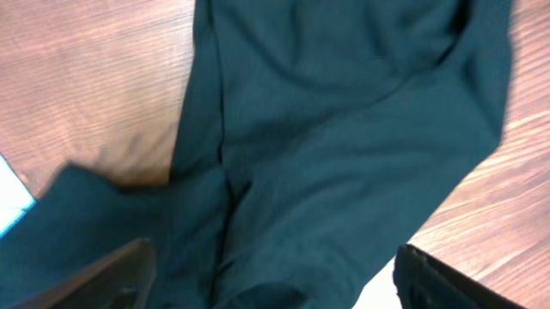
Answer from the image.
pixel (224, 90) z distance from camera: 25.0 cm
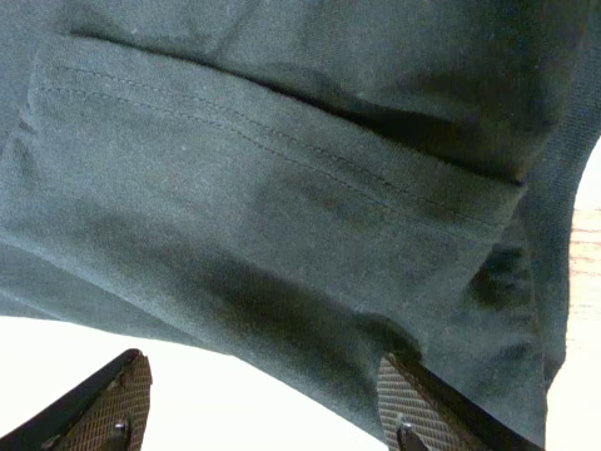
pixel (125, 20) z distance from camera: 14.0 cm
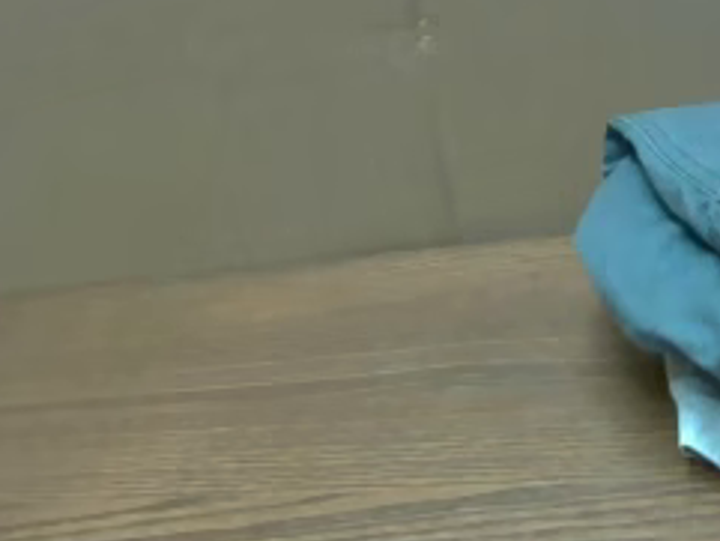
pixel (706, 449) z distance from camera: 37.9 cm
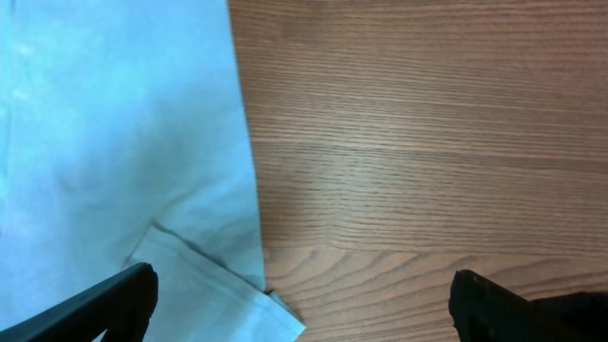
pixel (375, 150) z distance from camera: 26.7 cm
